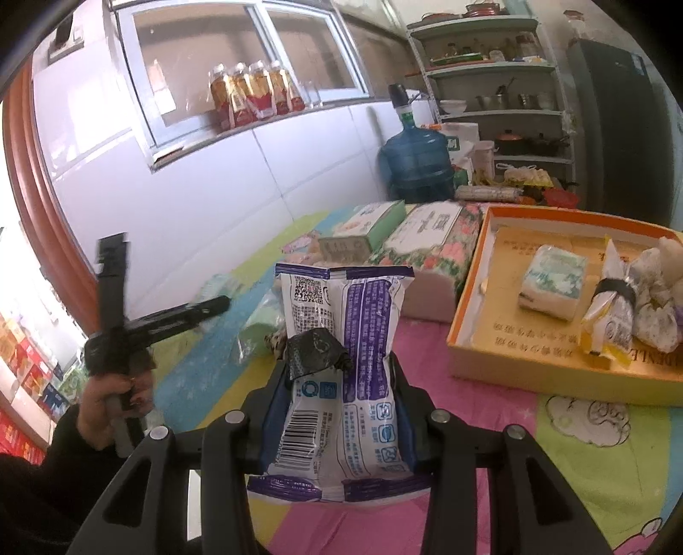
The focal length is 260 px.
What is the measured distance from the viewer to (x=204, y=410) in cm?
21.7

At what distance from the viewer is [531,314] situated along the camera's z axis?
6.67 inches

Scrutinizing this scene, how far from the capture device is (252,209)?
21.09 inches

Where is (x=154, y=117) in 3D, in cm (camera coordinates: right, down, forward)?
(-40.8, -40.2, 36.5)

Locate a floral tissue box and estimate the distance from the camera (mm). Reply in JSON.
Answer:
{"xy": [427, 239], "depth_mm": 204}

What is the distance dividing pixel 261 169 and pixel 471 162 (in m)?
1.076

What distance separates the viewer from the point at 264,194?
1.832ft

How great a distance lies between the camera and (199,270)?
0.457 metres

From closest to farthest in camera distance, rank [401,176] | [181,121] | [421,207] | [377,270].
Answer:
[377,270]
[421,207]
[181,121]
[401,176]

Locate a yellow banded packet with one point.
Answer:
(608, 315)

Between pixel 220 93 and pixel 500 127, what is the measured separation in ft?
6.522

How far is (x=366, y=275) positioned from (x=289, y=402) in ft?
0.207

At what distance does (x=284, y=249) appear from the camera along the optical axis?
0.476 meters

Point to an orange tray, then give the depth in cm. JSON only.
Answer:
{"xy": [477, 299], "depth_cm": 20.0}

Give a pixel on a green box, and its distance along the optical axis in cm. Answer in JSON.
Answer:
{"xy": [367, 230], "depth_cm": 24.0}

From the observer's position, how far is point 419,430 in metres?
0.070

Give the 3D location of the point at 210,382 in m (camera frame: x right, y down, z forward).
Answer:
(-0.138, 0.091, 0.249)

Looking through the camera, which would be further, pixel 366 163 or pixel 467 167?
pixel 467 167

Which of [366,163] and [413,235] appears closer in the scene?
[413,235]

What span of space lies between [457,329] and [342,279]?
0.308 feet

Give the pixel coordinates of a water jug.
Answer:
(416,162)

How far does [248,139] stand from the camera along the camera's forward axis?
0.496 m
